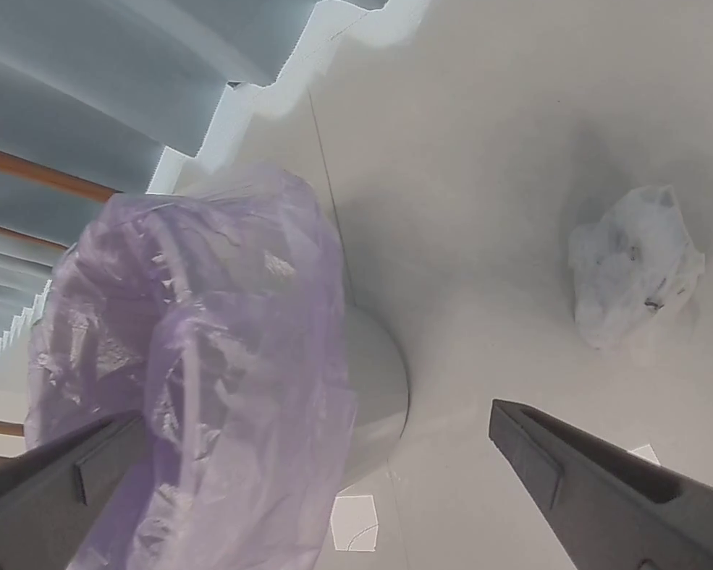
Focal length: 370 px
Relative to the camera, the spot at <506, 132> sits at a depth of 0.325 m.
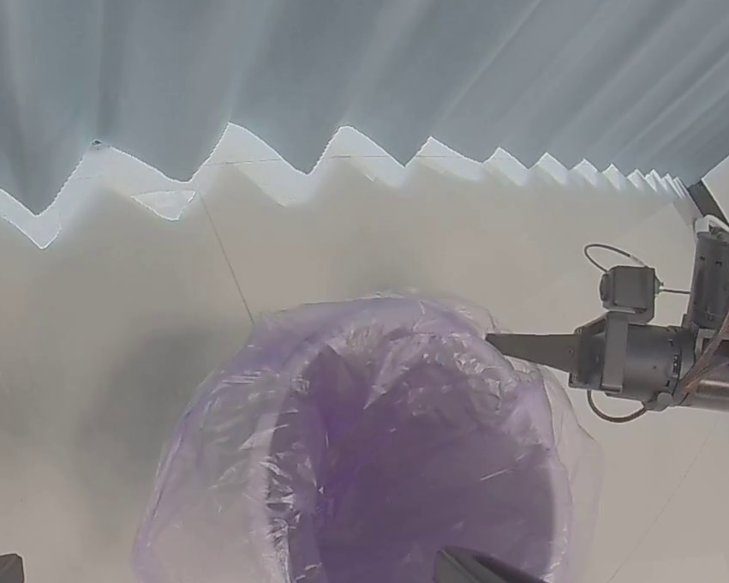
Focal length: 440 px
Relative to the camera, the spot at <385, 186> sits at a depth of 0.758 m.
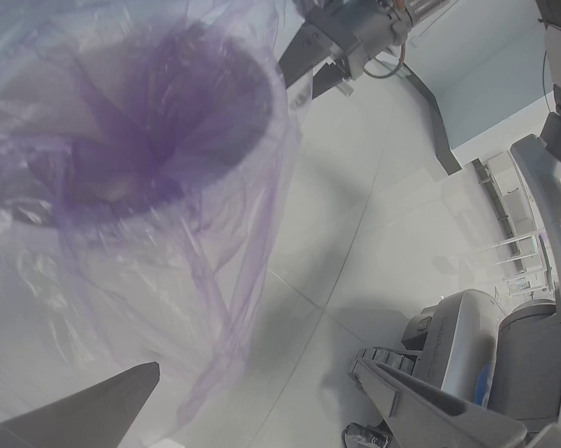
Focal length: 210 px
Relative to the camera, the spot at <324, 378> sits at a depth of 0.313 m.
